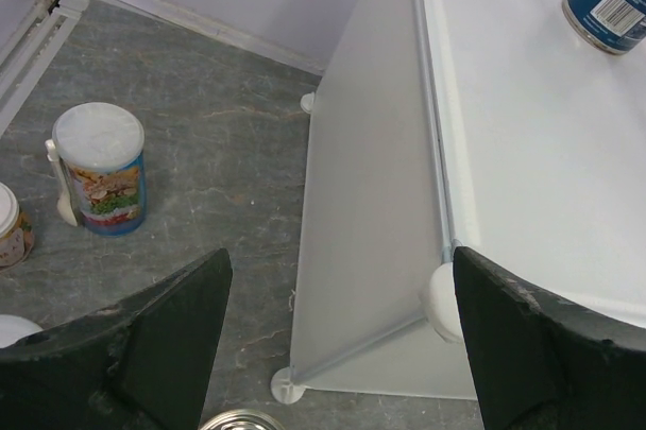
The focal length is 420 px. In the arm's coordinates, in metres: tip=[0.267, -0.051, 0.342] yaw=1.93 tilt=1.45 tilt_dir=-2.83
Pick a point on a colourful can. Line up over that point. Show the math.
Colourful can: pixel (101, 167)
Spot straight below the gripper: (217, 389)
Error right in the picture ≈ -0.132 m
Error up in the picture ≈ 0.140 m
Picture right, in the arm's axes = (cos(yaw), sin(yaw)) = (cos(1.93), sin(1.93)) = (-0.352, 0.936)
Picture up, in the arm's axes = (-sin(yaw), cos(yaw)) = (-0.936, -0.352)
Move = error right × picture right + error up × picture up = -0.132 × (-0.352, 0.936) + 0.140 × (-0.936, -0.352) = (-0.085, -0.173) m
Goal = tip + move = (0.267, -0.051) + (-0.085, -0.173) = (0.182, -0.224) m
Length of the move = √((-0.085)² + (-0.173)²) = 0.193 m
Lined up before moving (within 0.02 m)? 0.193 ≥ 0.02, so no
